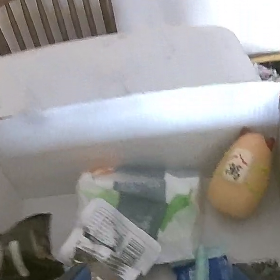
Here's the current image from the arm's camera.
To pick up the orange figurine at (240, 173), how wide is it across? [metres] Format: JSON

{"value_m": 0.047}

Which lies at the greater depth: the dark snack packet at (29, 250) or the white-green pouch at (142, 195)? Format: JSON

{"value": "white-green pouch"}

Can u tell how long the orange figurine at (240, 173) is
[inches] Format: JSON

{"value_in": 3.1}

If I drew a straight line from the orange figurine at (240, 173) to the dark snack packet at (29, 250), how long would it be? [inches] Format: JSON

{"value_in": 6.9}

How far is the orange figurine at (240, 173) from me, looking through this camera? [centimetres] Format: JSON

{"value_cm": 28.8}

